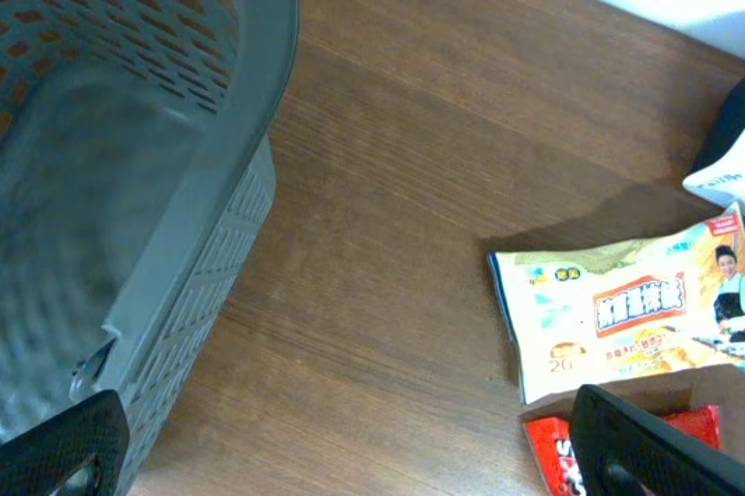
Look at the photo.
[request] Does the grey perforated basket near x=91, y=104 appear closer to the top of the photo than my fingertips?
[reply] yes
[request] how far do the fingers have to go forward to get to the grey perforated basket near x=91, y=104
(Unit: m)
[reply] 0.349 meters
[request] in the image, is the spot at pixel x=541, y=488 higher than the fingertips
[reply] no
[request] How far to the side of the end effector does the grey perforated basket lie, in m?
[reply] left 0.234 meters
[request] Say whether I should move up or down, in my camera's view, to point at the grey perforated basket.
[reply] up
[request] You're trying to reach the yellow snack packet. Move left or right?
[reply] right
